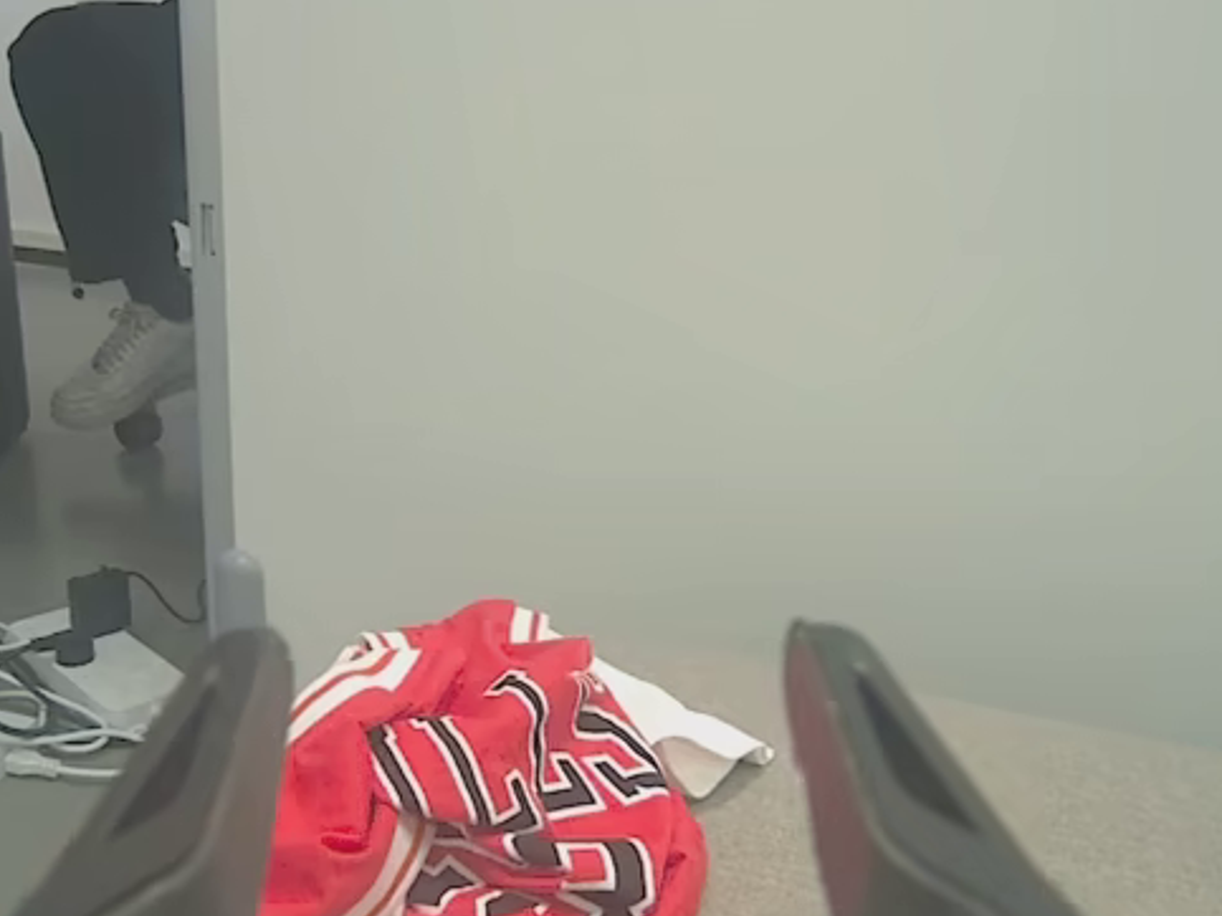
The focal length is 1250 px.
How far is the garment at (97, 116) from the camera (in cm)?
162.8
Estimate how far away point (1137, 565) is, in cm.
76.3
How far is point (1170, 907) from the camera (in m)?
0.405
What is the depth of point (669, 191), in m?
0.772
